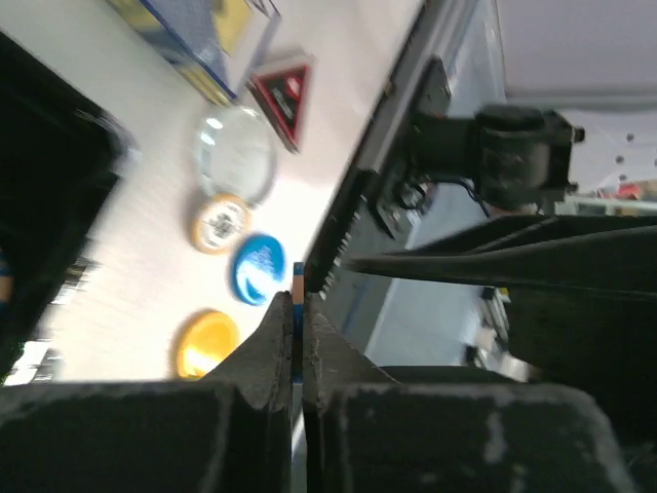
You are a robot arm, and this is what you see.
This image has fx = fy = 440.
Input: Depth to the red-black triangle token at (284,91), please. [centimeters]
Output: 29.3
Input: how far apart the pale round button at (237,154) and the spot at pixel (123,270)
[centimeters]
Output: 9.8
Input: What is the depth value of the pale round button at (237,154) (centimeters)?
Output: 27.1
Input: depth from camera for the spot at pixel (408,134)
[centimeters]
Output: 45.0
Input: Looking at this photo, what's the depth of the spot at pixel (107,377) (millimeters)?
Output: 226
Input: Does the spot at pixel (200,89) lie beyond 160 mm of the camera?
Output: Yes
